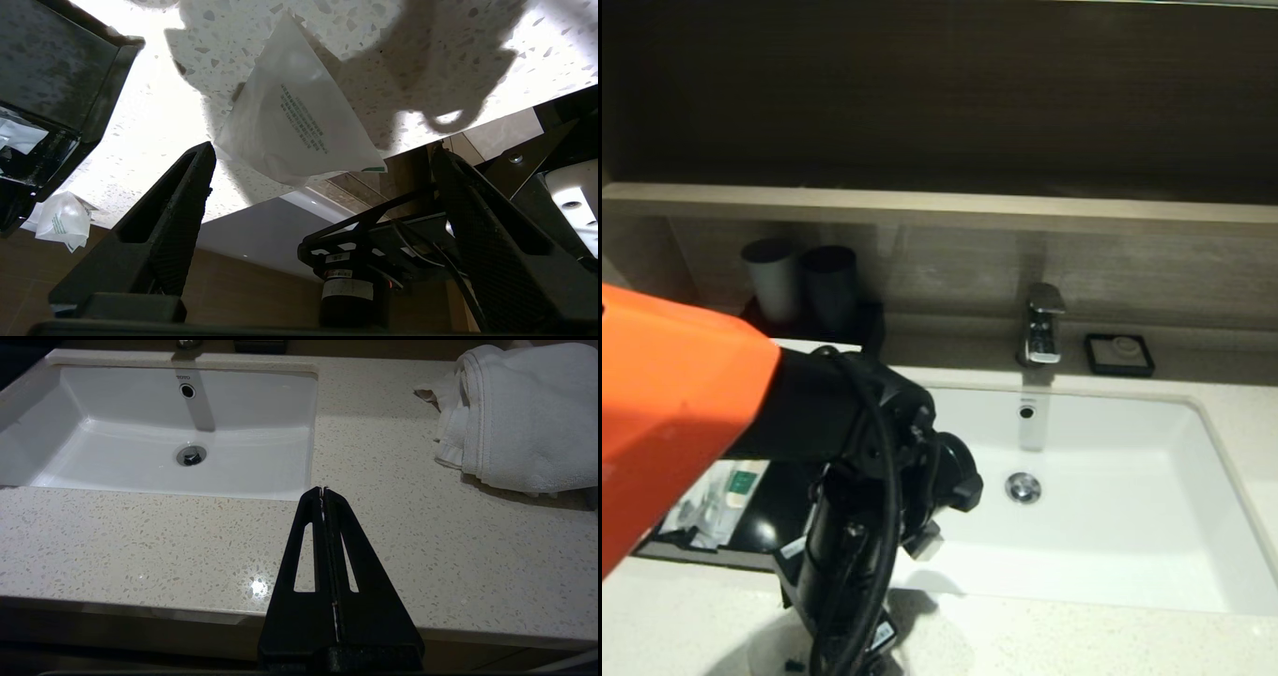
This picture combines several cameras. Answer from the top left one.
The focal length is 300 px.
Operator: I'm wondering how far the point at column 287, row 14 is from the bench located at column 139, row 121.
Robot: Approximately 0.106 metres
Operator: I'm wondering how far the point at column 127, row 35 is from the point at column 87, row 196.
Robot: Approximately 0.201 metres
Operator: I'm wondering how far the point at column 72, row 227 is from the point at column 387, row 112.
Robot: Approximately 0.292 metres
Operator: I'm wondering how far the point at column 160, row 49 is from the point at column 168, row 30.
Robot: Approximately 0.011 metres
Operator: What's the distance from my viewpoint to the point at column 87, row 196?
Robot: Approximately 0.264 metres
Operator: Guess how far the bench located at column 139, row 121 is from the lens.
Robot: Approximately 0.166 metres
